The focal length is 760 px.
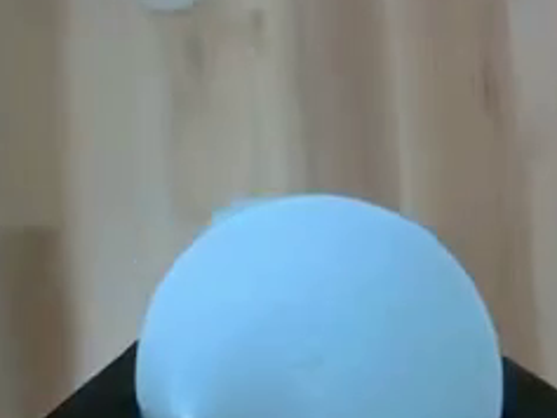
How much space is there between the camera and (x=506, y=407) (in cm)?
8.3

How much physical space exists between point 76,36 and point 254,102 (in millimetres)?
81

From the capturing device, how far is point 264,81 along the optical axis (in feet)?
0.995

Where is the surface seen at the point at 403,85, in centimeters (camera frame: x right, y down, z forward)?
(4.7, -4.7, 29.8)

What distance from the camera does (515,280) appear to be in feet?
0.933

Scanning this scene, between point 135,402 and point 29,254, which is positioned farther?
point 29,254

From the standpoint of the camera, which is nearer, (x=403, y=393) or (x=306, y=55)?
(x=403, y=393)

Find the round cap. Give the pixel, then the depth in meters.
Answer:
(318, 376), 0.080 meters

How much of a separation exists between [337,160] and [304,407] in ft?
0.729

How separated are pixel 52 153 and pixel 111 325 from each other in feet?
0.245

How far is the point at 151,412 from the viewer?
0.269ft

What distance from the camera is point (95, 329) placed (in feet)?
0.973

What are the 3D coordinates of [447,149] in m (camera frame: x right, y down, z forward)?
(0.063, -0.022, 0.293)

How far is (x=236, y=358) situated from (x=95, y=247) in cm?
23.1

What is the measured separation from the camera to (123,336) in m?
0.295

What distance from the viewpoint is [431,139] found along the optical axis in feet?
0.965

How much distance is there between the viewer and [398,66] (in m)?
0.299
